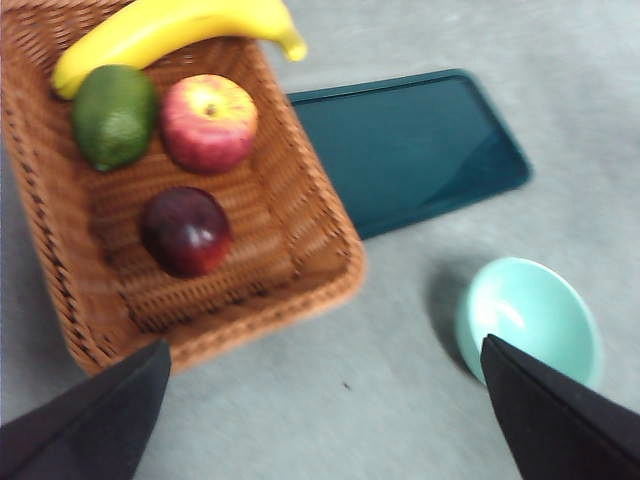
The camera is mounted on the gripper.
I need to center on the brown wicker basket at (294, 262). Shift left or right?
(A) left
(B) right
(A) left
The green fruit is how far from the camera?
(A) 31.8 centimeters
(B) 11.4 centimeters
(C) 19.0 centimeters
(A) 31.8 centimeters
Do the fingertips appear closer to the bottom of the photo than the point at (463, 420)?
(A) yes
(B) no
(B) no
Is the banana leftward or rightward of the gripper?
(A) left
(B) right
(A) left
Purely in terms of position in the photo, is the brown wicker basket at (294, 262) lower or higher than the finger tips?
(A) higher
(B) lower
(A) higher
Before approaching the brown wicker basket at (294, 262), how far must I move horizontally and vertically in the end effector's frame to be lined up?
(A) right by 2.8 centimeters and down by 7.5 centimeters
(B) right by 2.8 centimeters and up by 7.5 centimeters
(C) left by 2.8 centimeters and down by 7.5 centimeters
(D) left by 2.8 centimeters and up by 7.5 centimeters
(C) left by 2.8 centimeters and down by 7.5 centimeters
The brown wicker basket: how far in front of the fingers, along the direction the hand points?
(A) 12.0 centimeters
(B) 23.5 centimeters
(B) 23.5 centimeters
